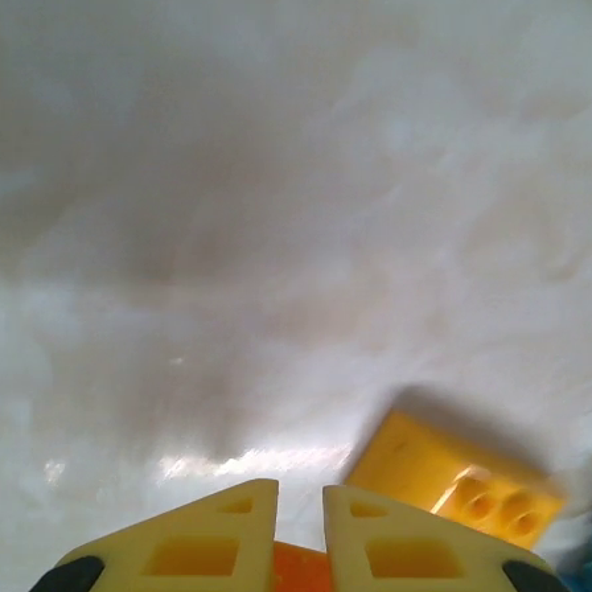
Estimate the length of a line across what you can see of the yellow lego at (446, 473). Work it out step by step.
Actual size ≈ 5.6 cm
Edges: (369, 446), (555, 513)
Size in pixels = sqrt((555 - 369)^2 + (513 - 446)^2) = 198 px
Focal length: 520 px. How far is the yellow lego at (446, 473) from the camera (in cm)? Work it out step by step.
Depth = focal length * actual size / size in pixels = 520 * 5.6 / 198 = 14.7 cm
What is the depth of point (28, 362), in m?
0.125
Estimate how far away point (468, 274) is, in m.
0.138
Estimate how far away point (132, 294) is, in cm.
12.4
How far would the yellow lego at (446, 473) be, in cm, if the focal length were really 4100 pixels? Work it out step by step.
Depth = focal length * actual size / size in pixels = 4100 * 5.6 / 198 = 116.0 cm
